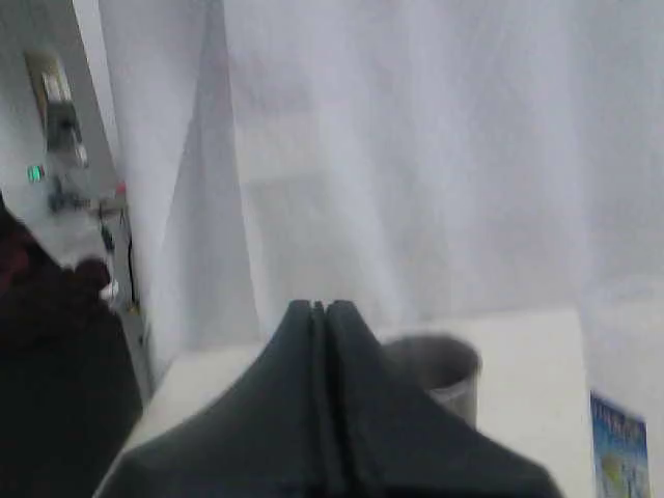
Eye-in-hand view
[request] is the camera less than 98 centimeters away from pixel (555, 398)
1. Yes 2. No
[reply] 1.
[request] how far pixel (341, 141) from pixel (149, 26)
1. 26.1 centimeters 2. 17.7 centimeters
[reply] 1.
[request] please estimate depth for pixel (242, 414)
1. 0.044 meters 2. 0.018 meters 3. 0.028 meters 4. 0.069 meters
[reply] 4.
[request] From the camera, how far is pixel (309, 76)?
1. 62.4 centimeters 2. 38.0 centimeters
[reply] 1.
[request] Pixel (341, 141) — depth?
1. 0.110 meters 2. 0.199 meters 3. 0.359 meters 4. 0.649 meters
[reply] 4.
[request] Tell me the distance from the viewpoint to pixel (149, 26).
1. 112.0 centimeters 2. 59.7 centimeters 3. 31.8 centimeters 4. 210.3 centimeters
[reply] 2.
